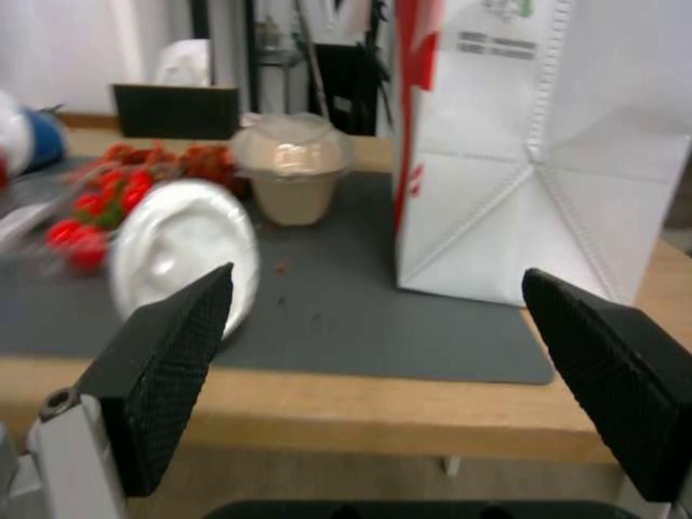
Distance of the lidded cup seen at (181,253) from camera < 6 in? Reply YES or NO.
NO
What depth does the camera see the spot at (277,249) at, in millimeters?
381 mm
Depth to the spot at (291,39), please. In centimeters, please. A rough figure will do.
244 cm
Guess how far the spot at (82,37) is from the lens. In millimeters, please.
734 mm
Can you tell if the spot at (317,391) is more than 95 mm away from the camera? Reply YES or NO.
YES
